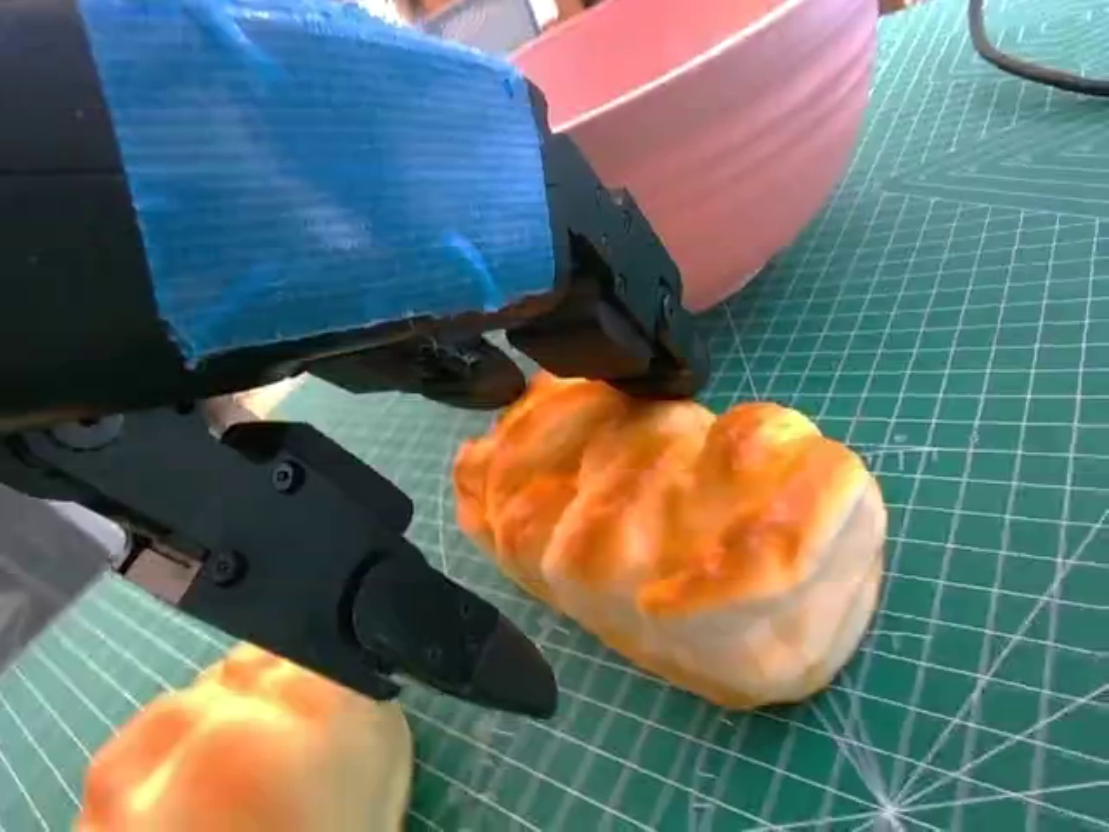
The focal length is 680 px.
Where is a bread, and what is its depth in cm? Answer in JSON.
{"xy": [693, 539], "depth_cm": 12.6}
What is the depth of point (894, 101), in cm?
33.1
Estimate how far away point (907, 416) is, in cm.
17.9
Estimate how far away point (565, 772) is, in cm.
14.7
